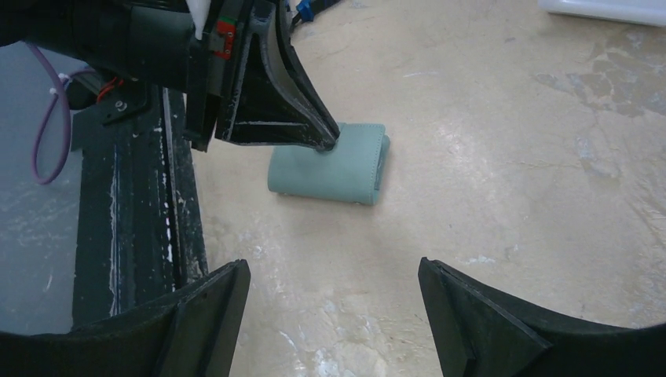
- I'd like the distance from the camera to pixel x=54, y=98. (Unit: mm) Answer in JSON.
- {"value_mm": 489}
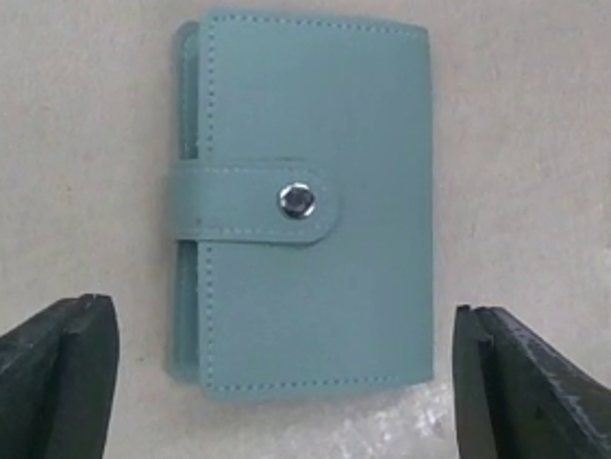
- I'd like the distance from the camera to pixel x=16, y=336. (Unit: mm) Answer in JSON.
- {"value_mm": 125}
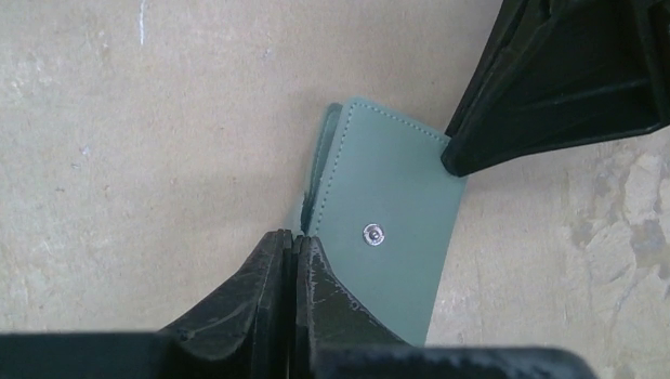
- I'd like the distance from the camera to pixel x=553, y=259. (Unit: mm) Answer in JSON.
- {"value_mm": 256}
